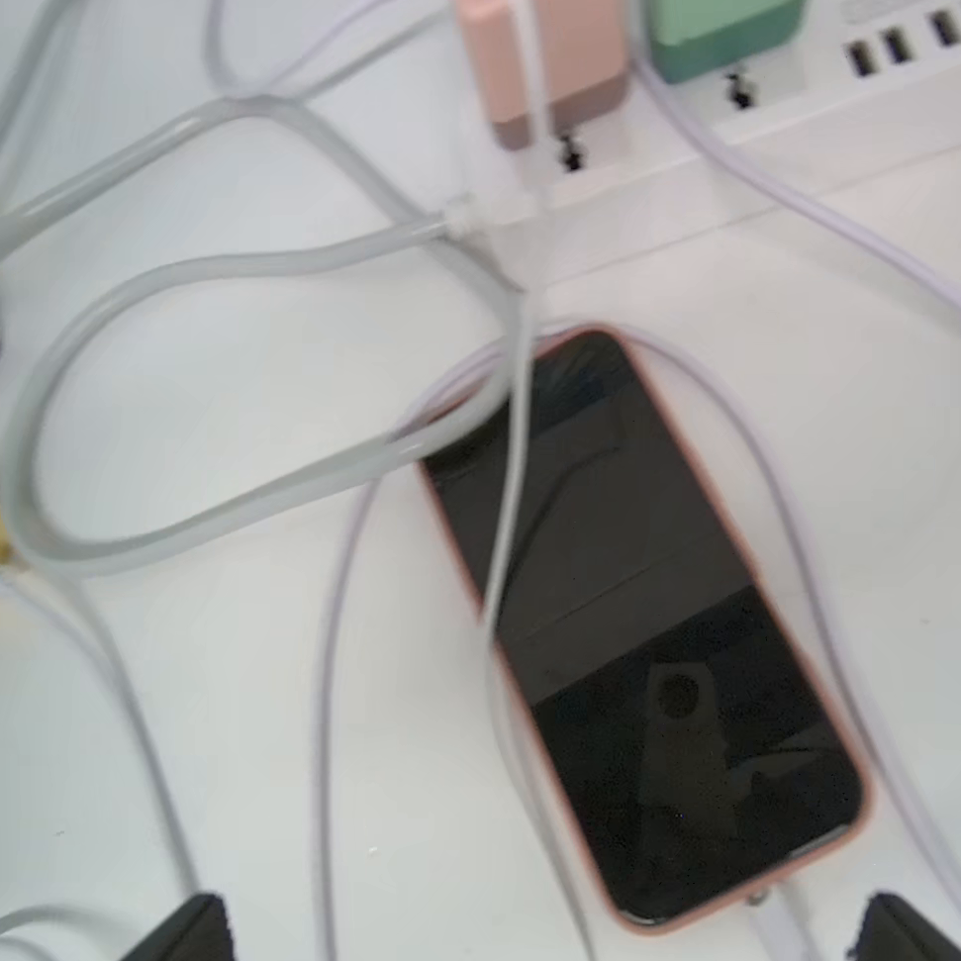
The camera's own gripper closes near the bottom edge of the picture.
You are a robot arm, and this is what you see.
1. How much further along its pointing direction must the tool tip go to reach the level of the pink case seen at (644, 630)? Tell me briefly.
Close to 9.1 centimetres.
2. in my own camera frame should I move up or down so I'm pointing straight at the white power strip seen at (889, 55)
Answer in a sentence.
The answer is up.
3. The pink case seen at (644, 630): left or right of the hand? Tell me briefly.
Right, as far as I can tell.
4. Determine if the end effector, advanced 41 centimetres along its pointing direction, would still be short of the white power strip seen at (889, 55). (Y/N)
N
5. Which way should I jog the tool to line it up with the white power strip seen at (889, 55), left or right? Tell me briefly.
Right, as far as I can tell.
